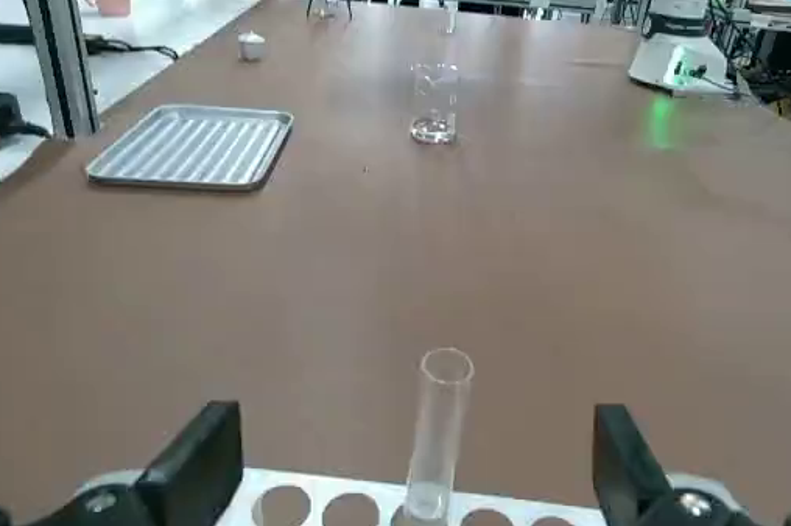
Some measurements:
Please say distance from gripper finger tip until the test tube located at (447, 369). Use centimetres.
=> ~6.3 centimetres
